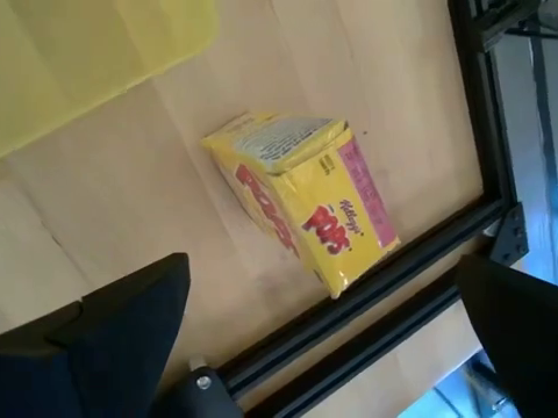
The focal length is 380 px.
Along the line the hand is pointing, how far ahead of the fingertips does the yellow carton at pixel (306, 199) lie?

1.9 in

